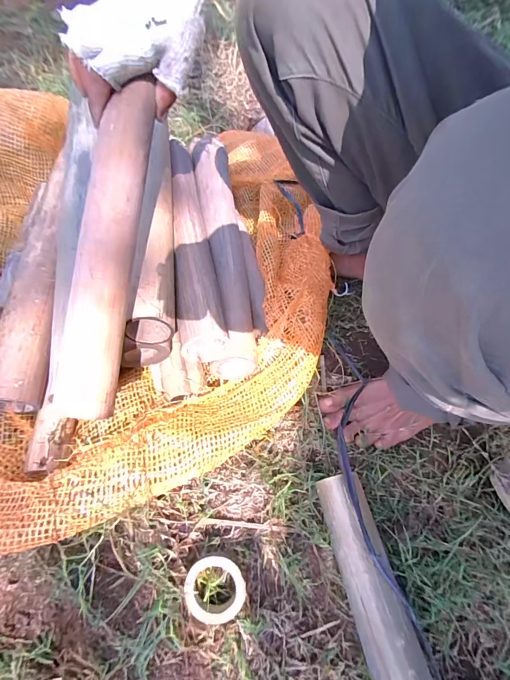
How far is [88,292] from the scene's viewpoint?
303 millimetres

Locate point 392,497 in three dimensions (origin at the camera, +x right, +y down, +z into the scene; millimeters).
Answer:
(179, 205, 433)

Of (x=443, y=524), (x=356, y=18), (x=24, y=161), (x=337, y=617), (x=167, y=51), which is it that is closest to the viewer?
(x=356, y=18)

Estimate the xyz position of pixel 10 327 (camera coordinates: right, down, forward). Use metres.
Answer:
(-0.317, -0.016, 0.432)

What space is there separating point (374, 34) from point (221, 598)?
1.851 feet

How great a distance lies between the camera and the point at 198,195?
0.564 m

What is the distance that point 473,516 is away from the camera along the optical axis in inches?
16.64

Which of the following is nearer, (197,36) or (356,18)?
(356,18)

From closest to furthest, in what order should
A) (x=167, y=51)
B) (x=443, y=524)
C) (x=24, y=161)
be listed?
(x=167, y=51) → (x=443, y=524) → (x=24, y=161)

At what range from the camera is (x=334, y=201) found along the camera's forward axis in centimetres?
42.6

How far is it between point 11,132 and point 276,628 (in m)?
0.872

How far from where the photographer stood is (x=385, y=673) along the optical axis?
312 mm

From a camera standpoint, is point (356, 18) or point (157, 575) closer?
point (356, 18)

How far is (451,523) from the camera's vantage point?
417 millimetres

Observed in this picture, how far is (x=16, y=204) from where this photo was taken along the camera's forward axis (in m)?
0.634

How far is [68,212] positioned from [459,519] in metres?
0.639

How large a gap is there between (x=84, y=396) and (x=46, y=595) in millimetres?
261

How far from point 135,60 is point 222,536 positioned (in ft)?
1.711

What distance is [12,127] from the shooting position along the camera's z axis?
610 mm

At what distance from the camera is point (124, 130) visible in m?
0.338

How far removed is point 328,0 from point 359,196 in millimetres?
196

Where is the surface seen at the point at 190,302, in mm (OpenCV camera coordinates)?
(-81, -47, 419)

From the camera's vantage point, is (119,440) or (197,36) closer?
(197,36)
